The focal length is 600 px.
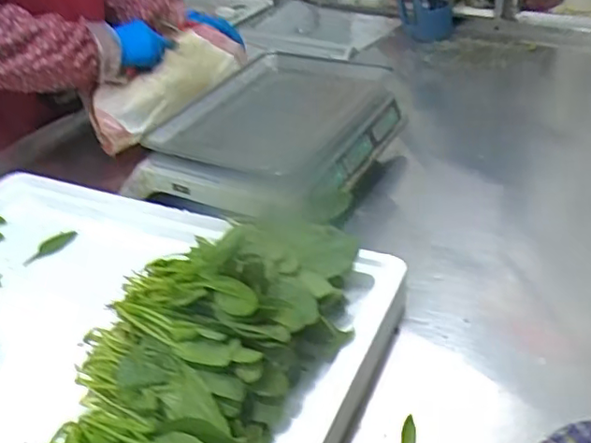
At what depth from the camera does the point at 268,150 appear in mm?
750

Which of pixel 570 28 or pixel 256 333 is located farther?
pixel 570 28

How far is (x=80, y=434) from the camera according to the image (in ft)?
1.638

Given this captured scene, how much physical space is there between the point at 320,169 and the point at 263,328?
0.964 feet

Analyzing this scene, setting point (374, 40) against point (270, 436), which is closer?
point (270, 436)

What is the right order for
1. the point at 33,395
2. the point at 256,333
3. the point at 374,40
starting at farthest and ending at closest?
the point at 374,40 → the point at 33,395 → the point at 256,333

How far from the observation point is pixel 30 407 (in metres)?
0.563

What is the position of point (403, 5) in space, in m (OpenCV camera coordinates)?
(0.251, -0.504, 1.405)

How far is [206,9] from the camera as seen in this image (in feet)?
5.138

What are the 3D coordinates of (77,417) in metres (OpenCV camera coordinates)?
(-0.192, 0.173, 0.532)

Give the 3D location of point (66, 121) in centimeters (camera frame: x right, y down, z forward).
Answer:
(-37.9, -16.7, 100.1)

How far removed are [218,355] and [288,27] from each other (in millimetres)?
1037

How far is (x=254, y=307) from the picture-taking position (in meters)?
0.483

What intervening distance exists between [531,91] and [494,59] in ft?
0.508

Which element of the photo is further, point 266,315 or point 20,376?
point 20,376

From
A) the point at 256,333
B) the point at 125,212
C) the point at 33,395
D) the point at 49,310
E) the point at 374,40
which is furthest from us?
the point at 374,40

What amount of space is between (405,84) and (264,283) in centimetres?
95.8

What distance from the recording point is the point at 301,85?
894mm

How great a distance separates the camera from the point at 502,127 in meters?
1.420

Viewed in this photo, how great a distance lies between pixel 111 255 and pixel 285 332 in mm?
327

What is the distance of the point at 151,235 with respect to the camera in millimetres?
743

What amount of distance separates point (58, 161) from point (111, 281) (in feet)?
1.359

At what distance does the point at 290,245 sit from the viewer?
0.615m
